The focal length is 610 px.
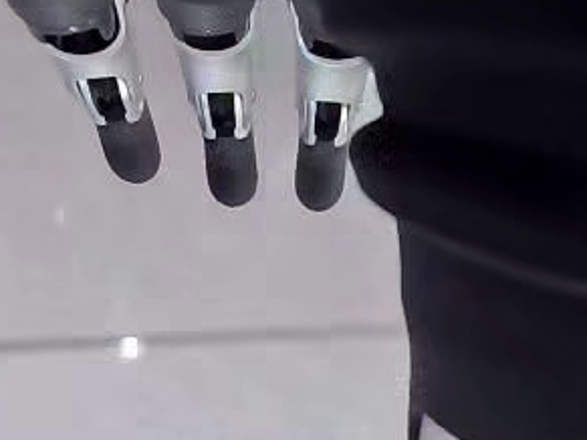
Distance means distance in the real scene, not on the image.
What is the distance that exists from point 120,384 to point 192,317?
136mm

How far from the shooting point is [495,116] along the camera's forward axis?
0.198 feet

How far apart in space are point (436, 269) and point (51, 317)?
70.2 cm

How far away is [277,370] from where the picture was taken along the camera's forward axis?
779 millimetres

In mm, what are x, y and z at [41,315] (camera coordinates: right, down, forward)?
(-278, 108, 700)

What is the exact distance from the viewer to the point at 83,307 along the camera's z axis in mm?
731

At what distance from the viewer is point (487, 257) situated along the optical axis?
0.06 m

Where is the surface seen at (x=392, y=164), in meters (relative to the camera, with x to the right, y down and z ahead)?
(0.011, -0.006, 0.066)

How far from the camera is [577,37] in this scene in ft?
0.17

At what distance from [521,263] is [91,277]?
29.65 inches

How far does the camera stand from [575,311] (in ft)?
0.20

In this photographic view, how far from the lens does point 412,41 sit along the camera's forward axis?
6.1cm

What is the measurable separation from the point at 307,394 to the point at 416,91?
747 mm

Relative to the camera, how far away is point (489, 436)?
7.2cm

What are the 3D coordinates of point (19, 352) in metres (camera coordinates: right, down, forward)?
(-0.285, 0.140, 0.657)

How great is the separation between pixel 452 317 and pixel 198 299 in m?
0.76

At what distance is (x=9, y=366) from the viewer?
0.64 meters
